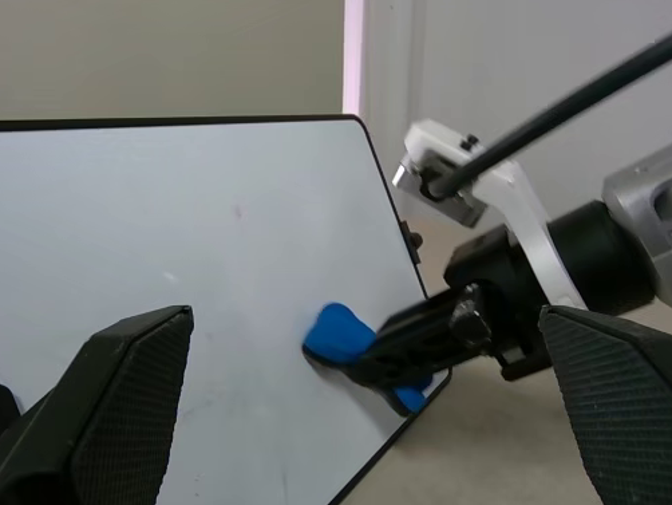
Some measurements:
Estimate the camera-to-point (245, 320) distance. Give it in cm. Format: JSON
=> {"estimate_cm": 24.0}
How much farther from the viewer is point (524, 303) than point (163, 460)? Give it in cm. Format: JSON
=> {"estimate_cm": 13.0}
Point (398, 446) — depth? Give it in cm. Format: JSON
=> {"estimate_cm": 30.7}
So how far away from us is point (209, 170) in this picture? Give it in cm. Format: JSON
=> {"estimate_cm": 25.3}
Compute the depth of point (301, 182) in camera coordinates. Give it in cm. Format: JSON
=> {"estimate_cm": 30.6}
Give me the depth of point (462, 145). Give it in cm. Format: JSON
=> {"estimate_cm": 20.9}
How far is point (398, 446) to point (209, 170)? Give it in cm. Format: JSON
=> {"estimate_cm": 19.0}
